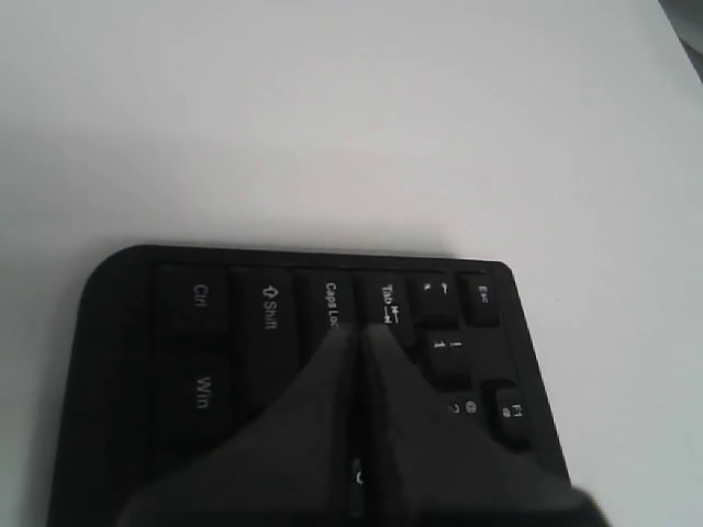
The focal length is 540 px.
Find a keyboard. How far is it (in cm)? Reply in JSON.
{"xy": [193, 337], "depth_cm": 13.9}
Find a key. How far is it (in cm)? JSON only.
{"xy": [191, 291], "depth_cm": 14.3}
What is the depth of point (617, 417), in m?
0.222
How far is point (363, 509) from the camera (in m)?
0.137
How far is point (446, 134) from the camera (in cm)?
24.4
